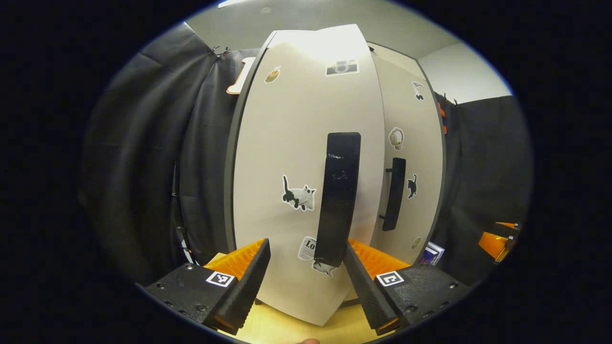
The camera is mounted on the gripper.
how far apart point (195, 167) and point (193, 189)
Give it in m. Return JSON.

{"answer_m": 0.103}

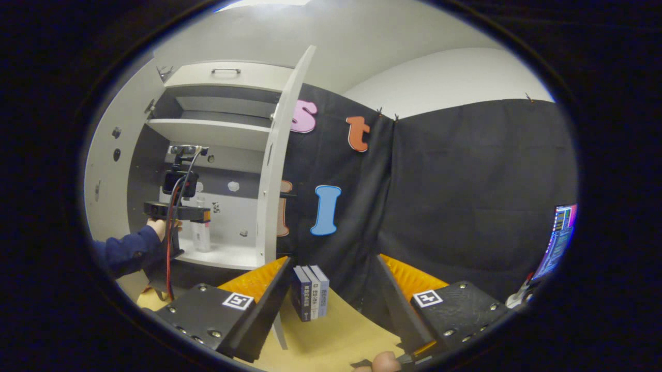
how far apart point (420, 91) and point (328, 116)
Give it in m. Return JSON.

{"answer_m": 0.832}

